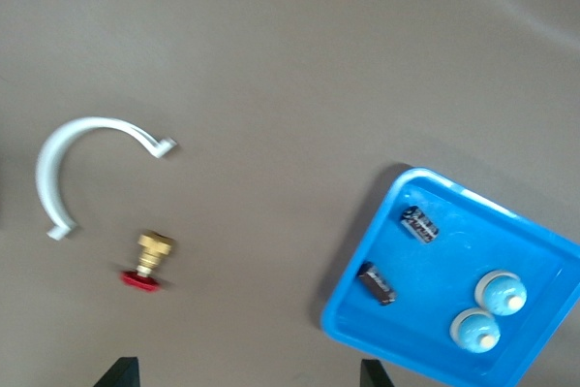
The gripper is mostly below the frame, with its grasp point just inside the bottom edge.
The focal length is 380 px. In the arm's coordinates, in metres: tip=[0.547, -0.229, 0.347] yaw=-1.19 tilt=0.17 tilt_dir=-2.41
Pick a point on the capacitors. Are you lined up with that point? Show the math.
Capacitors: at (377, 283)
Spot straight below the gripper: (249, 218)
Error right in the image ≈ 0.171 m
Error up in the image ≈ -0.090 m
Image right, in the arm's axes = (cos(yaw), sin(yaw)) = (cos(-1.19), sin(-1.19)) = (0.372, -0.928)
Image up, in the arm's axes = (-sin(yaw), cos(yaw)) = (0.928, 0.372)
Move = error right × image right + error up × image up = 0.171 × (0.372, -0.928) + (-0.090) × (0.928, 0.372) = (-0.020, -0.192) m
New position = tip + move = (0.547, -0.229) + (-0.020, -0.192) = (0.527, -0.421) m
Distance to move = √((-0.020)² + (-0.192)²) = 0.193 m
Lined up (within 0.02 m)? 0.193 ≥ 0.02, so no
